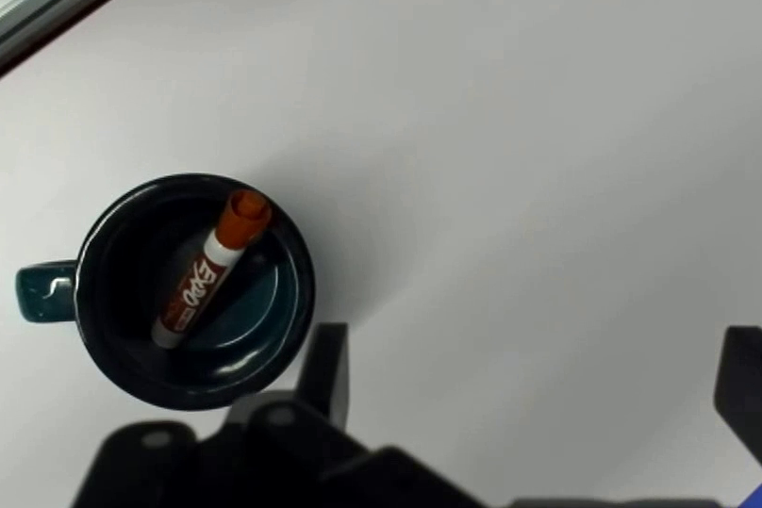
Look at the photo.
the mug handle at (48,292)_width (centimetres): 2.4
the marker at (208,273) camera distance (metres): 0.317
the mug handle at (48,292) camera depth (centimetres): 30.4
